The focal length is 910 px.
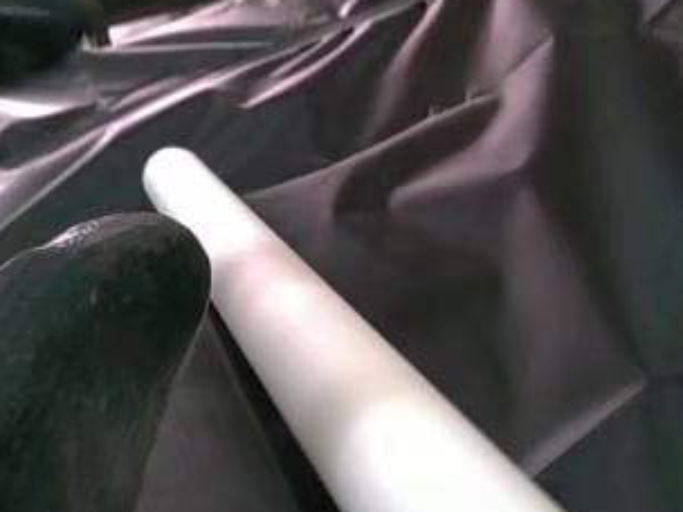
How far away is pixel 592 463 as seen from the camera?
0.215 meters

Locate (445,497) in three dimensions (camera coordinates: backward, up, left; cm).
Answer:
(-16.8, -4.2, -1.9)

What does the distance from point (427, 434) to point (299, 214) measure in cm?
16.0

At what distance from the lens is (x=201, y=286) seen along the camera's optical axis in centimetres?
10.6

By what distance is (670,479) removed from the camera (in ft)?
0.674

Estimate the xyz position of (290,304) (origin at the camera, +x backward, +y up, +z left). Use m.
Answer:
(-0.240, -0.012, 0.013)

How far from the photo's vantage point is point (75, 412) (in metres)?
0.072

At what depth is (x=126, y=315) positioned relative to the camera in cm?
8.3

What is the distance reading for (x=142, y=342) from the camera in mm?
87

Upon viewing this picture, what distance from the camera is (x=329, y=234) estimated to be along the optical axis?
31.6cm

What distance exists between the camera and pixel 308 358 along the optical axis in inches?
8.62

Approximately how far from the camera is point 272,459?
247 millimetres

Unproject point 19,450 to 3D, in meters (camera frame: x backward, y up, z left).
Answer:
(-0.065, -0.013, 0.022)
